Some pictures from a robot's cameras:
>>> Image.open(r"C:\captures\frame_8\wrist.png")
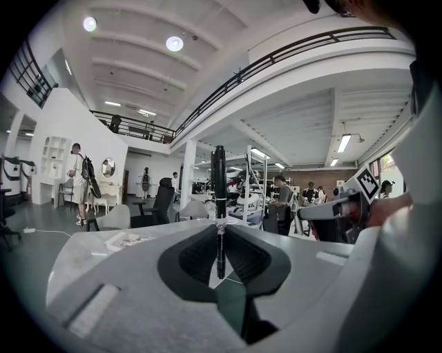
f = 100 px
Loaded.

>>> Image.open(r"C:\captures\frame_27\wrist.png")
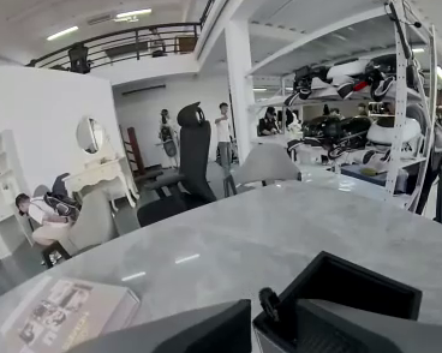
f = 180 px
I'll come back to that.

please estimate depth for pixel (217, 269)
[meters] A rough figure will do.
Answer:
0.3 meters.
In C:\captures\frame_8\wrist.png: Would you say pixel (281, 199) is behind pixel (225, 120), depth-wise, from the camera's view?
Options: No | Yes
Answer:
No
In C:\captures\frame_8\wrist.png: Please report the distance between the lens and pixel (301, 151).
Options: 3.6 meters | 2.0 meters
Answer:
3.6 meters
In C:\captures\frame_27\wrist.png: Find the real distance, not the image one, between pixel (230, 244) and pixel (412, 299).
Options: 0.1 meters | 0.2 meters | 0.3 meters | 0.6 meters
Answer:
0.3 meters
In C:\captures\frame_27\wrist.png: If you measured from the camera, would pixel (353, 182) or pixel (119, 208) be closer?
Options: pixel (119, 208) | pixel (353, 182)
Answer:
pixel (353, 182)
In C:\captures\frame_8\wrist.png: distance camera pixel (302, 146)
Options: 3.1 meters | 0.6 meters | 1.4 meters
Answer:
3.1 meters
